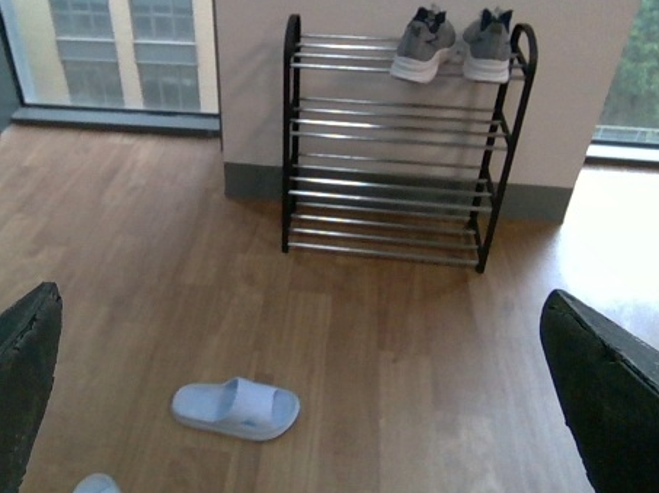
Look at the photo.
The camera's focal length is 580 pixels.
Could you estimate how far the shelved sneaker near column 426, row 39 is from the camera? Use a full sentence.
In camera coordinates, the shelved sneaker near column 426, row 39 has a depth of 1071 millimeters.
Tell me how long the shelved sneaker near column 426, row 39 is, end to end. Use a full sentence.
Physically, the shelved sneaker near column 426, row 39 is about 139 millimeters in length.
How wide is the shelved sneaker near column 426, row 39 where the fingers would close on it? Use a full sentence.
In reality, the shelved sneaker near column 426, row 39 is 98 millimeters wide.
